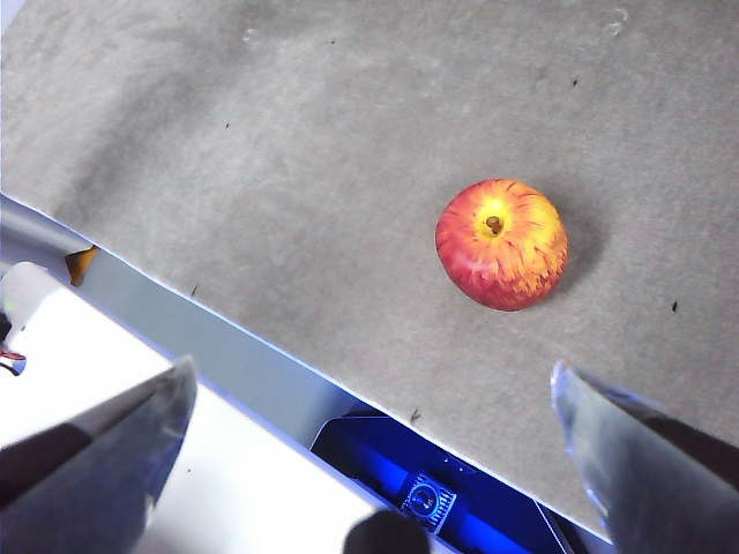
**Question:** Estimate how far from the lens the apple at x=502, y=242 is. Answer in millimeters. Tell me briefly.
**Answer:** Relative to the camera, the apple at x=502, y=242 sits at a depth of 273 millimeters.

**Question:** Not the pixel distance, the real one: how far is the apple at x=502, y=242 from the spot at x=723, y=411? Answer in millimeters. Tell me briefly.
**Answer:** Going straight from the apple at x=502, y=242 to the spot at x=723, y=411 covers 140 millimeters.

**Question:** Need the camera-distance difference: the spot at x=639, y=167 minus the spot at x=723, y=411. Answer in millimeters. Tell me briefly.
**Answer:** With the spot at x=723, y=411 set to zero depth, the spot at x=639, y=167 sits at 56 millimeters.

